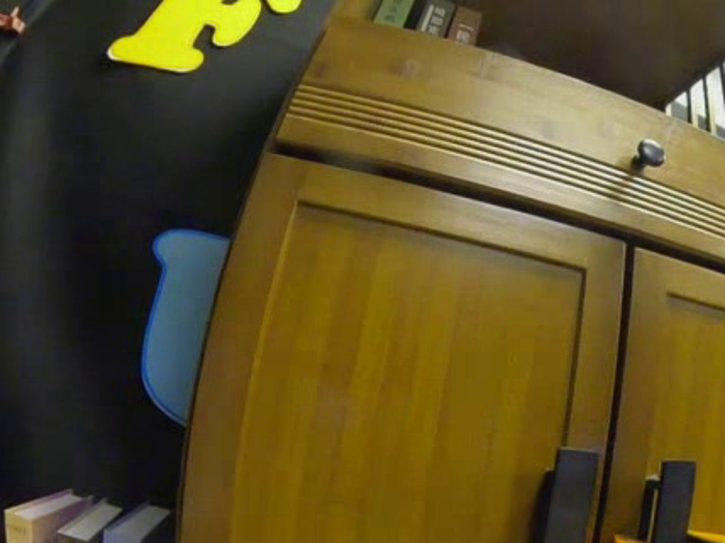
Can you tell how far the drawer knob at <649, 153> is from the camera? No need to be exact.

40 cm

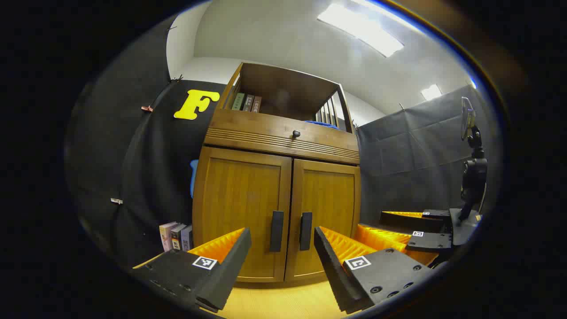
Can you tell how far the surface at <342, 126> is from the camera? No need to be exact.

114 cm

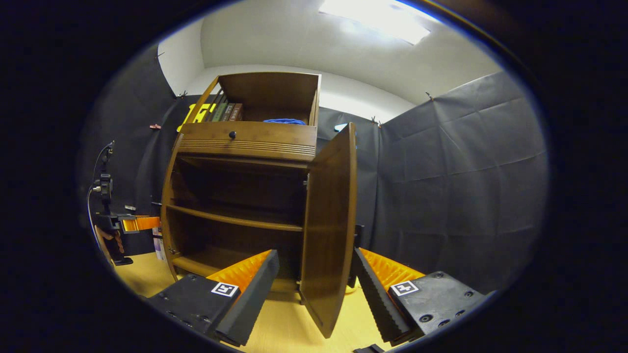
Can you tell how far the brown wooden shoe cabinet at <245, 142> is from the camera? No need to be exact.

47 cm

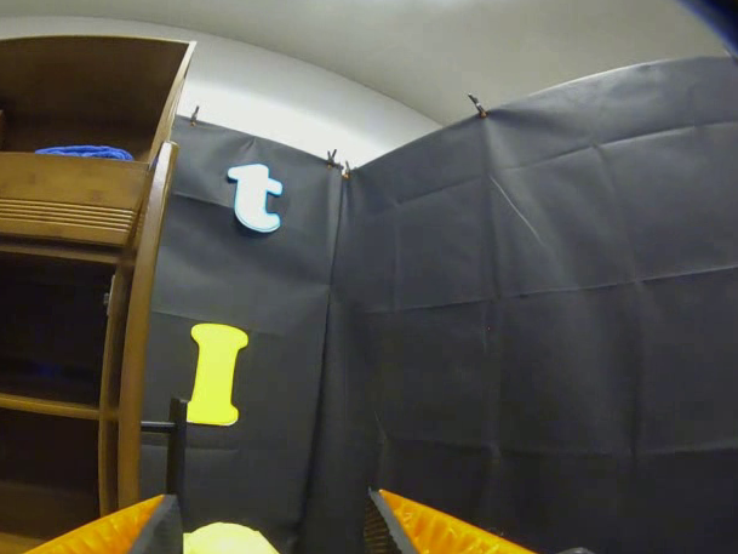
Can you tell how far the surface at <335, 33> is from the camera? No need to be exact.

219 cm

